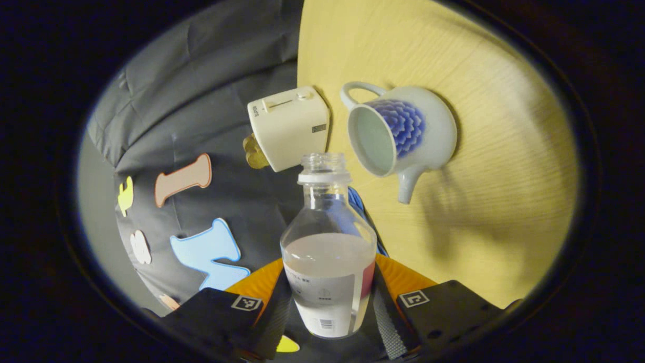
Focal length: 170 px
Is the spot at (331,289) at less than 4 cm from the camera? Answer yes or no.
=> No.
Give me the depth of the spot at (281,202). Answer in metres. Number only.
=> 0.524
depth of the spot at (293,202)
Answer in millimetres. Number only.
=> 531
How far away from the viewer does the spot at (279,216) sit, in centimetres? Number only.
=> 50.9
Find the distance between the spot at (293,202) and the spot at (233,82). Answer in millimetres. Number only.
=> 596
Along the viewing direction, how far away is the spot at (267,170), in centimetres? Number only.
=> 54.9
